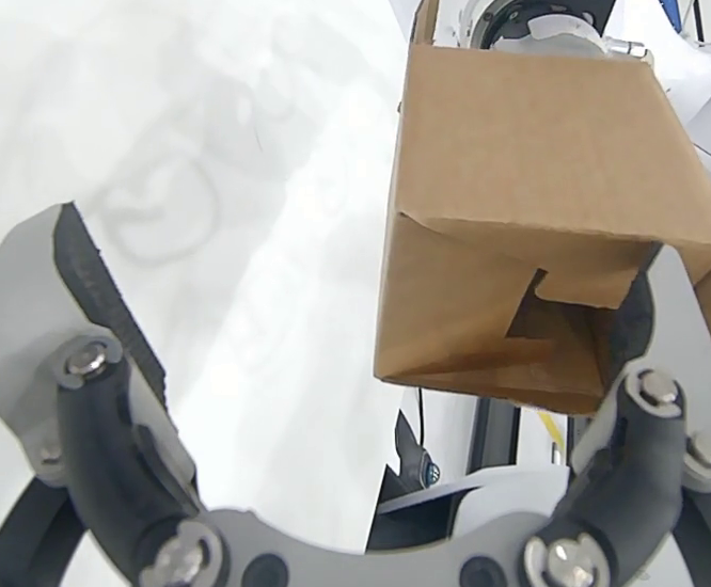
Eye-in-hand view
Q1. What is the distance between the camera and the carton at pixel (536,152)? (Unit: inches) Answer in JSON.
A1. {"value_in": 4.8}

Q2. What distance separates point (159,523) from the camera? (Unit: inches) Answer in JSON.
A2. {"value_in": 2.7}

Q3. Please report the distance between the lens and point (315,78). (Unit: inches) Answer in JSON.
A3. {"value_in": 17.4}

